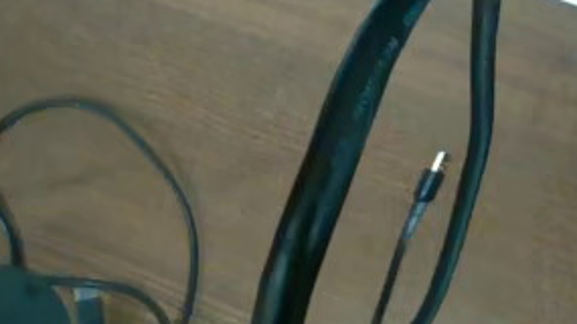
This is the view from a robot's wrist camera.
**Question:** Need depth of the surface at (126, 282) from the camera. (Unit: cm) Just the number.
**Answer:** 52.0

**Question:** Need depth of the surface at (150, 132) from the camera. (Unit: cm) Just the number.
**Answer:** 56.5

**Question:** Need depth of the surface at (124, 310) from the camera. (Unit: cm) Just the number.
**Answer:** 51.2

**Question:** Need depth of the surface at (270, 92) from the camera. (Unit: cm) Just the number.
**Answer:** 59.1

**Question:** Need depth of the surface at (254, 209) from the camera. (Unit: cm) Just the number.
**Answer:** 55.3

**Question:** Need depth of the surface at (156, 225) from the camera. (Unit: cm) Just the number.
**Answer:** 53.8

